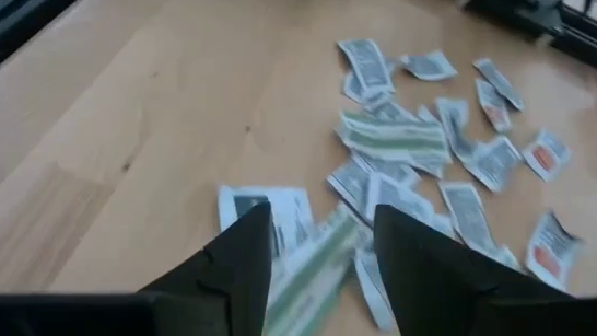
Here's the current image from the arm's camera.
The point at <437, 46> is at a depth of thirty-five centimetres.
When the point at <183, 105> and the point at <545, 138> are compared by distance to the camera, the closer is the point at <183, 105>.
The distance from the camera to the point at <494, 23> is forty-two centimetres.
In the comparison between the point at <466, 29> and the point at <67, 14>, the closer to the camera is the point at <67, 14>.
The distance between the camera and the point at <307, 204> comes out to twenty-one centimetres.
The point at <466, 29> and the point at <67, 14> sit about thirty-seven centimetres from each other.
